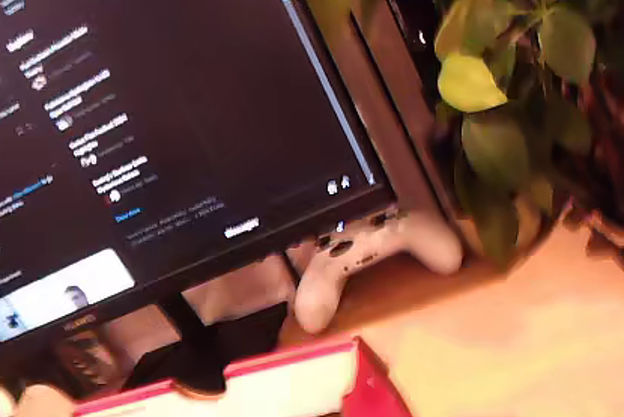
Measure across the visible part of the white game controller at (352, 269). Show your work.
Actual size ≈ 14.5 cm
Endpoints: (297, 294), (448, 228)
Apparent size = √((448 − 297)² + (294 − 228)²) = 165 px
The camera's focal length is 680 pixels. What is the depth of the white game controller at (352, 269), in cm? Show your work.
Distance from the camera = focal length × actual size / apparent size = 680 × 14.5 / 165 = 59.8 cm
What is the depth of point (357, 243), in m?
0.608
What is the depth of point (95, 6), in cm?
43.5
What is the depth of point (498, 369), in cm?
44.4
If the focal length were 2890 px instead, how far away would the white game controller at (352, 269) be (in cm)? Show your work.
Distance from the camera = focal length × actual size / apparent size = 2890 × 14.5 / 165 = 254.0 cm
